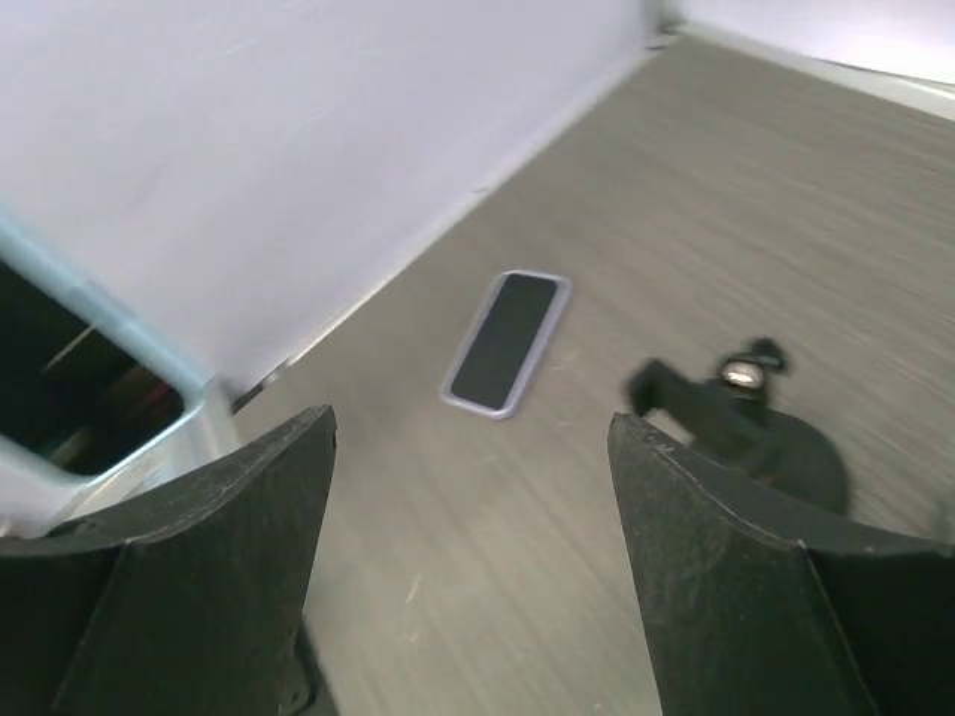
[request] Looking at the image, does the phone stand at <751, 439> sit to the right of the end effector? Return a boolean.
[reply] True
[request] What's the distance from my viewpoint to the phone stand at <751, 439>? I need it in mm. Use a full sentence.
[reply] The distance from the camera to the phone stand at <751, 439> is 247 mm.
